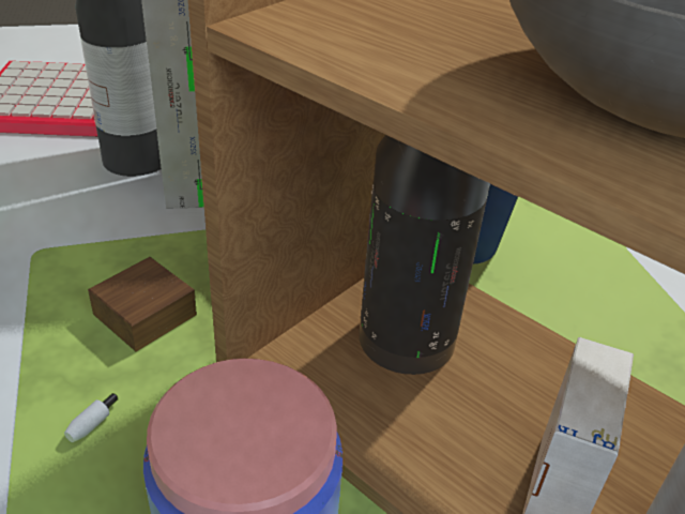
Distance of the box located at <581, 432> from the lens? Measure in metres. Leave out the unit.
0.320
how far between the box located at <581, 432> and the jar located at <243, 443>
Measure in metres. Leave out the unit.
0.145
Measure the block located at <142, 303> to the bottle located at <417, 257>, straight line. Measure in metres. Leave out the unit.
0.184
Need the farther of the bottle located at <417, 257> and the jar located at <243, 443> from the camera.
bottle
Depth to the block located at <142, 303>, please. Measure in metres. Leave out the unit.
0.463
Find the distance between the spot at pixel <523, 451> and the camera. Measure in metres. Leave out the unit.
0.408
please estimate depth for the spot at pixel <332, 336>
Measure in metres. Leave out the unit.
0.469
